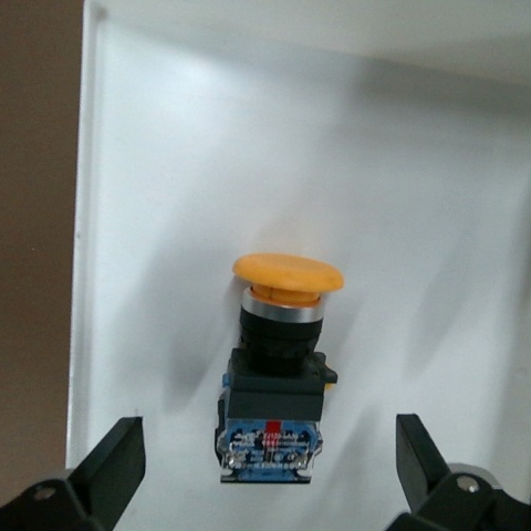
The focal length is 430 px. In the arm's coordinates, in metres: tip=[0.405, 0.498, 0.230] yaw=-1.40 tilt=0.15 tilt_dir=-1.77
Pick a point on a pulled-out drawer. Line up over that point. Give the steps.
Pulled-out drawer: at (439, 198)
Where the gripper would land: (269, 423)
Error right in the picture: about 0.076 m
Error up in the picture: about 0.083 m
Picture right, in the arm's axes = (cos(yaw), sin(yaw)) = (cos(-1.40), sin(-1.40)) = (0.170, -0.985)
Picture up, in the arm's axes = (-sin(yaw), cos(yaw)) = (0.985, 0.170)
Move = error right * picture right + error up * picture up = 0.076 * (0.170, -0.985) + 0.083 * (0.985, 0.170) = (0.095, -0.061) m
Target = tip + move = (0.405, 0.498) + (0.095, -0.061) = (0.500, 0.437) m
Distance to move = sqrt(0.095^2 + (-0.061)^2) = 0.113 m
Lined up to begin with (within 0.02 m)? 0.113 >= 0.02, so no
